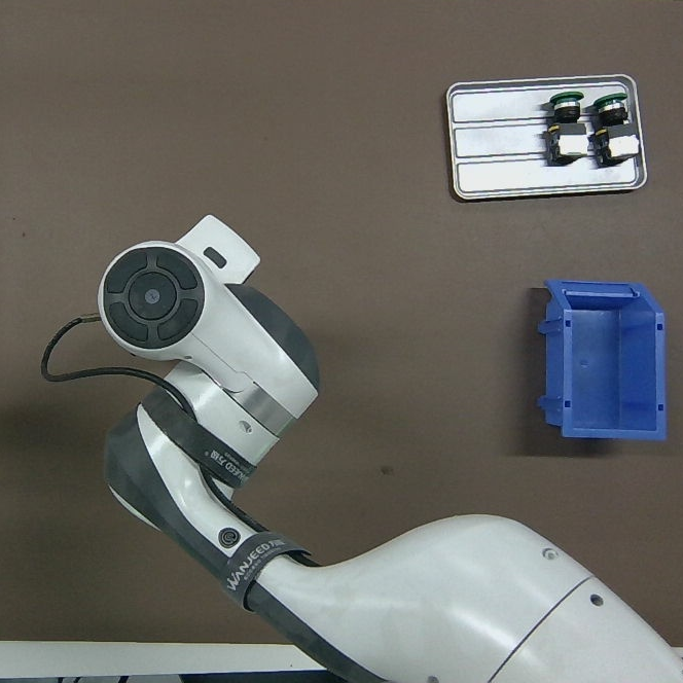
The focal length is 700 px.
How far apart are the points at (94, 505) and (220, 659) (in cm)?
23.1
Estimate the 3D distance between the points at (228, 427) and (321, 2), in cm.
62.0
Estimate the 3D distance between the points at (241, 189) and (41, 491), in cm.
43.5
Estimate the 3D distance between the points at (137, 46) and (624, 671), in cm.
81.2
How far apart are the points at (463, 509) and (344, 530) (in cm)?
14.4
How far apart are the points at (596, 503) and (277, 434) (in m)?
0.522
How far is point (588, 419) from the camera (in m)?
0.841
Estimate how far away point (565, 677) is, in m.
0.335
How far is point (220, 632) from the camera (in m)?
0.818
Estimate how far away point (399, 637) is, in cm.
38.1
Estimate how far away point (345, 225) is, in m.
0.861
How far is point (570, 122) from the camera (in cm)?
84.4
